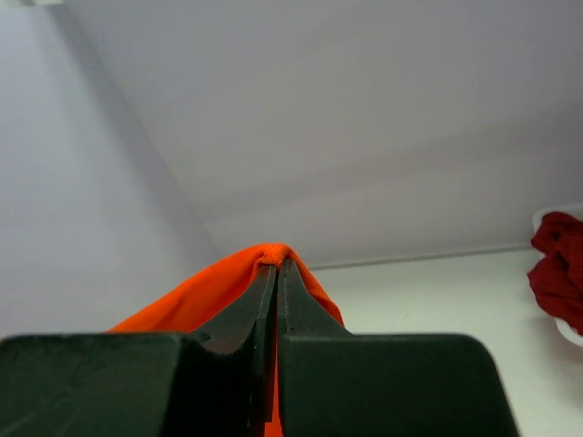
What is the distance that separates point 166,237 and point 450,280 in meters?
0.799

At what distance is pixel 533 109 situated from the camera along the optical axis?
0.674m

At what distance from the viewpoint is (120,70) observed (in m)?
0.976

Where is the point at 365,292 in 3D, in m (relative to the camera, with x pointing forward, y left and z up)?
(0.890, -0.179, -0.177)

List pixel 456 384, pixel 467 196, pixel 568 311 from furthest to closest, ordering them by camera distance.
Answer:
pixel 467 196, pixel 568 311, pixel 456 384

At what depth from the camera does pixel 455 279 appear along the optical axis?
803 millimetres

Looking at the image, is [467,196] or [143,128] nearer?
[467,196]

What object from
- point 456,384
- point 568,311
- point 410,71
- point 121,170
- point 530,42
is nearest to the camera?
point 456,384

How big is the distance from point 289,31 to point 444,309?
666mm

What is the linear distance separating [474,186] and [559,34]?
1.024 feet

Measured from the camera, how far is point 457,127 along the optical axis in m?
0.743

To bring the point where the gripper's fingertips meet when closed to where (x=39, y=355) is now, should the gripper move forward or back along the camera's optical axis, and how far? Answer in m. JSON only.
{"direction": "back", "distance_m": 0.117}

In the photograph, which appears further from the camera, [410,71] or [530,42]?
[410,71]

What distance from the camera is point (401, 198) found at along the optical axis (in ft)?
2.896

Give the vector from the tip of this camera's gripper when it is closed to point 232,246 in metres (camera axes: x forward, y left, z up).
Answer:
(1.068, 0.199, -0.065)

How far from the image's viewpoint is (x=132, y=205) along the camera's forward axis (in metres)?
1.017

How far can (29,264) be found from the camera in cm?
78.4

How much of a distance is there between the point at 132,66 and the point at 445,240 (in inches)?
36.87

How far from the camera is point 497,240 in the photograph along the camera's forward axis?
2.784ft

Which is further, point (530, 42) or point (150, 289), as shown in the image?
point (150, 289)

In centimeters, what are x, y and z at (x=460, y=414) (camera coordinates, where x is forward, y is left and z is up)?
(2.9, -1.4, -1.6)

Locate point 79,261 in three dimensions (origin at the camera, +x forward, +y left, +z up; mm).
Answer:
(874, 523, -99)

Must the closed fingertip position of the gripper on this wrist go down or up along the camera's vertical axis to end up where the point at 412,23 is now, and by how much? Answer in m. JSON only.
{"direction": "up", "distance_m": 0.390}

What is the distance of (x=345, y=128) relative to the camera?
834 mm

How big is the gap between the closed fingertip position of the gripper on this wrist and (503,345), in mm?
632

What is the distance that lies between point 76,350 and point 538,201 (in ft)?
3.001

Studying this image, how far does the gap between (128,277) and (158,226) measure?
0.176 metres
